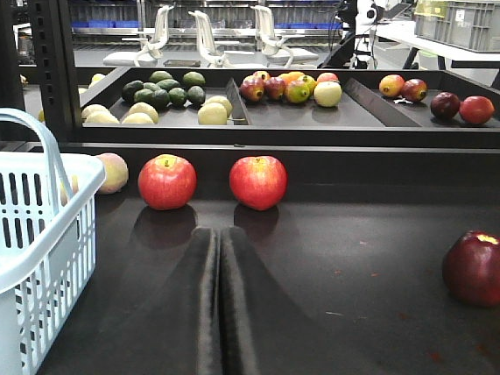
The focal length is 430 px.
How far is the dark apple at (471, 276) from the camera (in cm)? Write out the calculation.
True size ≈ 8.3 cm
Edges: (471, 230), (471, 304)
Size in the image = 304 - 230 = 74 px
Depth = focal length × true size / size in the image = 430 × 8.3 / 74 = 48.2 cm
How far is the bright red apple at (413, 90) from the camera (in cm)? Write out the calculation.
True size ≈ 7.1 cm
Edges: (413, 79), (413, 102)
Size in the image = 102 - 79 = 23 px
Depth = focal length × true size / size in the image = 430 × 7.1 / 23 = 132.7 cm
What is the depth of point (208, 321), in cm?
7.4
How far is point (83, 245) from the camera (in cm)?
51.0
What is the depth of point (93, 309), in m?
0.51
